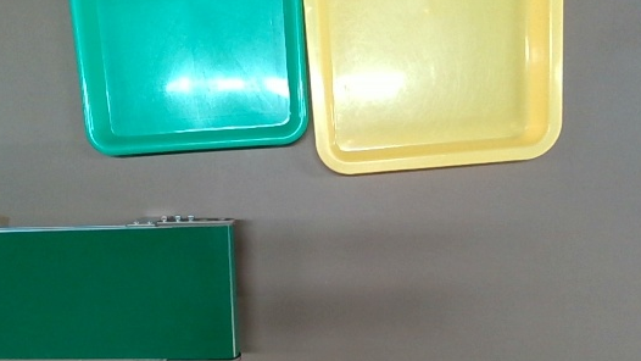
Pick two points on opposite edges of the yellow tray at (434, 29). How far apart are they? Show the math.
Physical size ≈ 26.6 cm
Edges: (308, 54), (561, 54)
Size in the image = 561 − 308 = 253 px
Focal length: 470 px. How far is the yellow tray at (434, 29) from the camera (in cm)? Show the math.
Distance = focal length × physical size ÷ size in the image = 470 × 26.6 ÷ 253 = 49.4 cm
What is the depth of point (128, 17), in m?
0.53
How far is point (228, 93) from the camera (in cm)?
54.0
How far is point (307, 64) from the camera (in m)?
0.52
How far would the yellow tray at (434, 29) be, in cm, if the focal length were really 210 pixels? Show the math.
Distance = focal length × physical size ÷ size in the image = 210 × 26.6 ÷ 253 = 22.1 cm
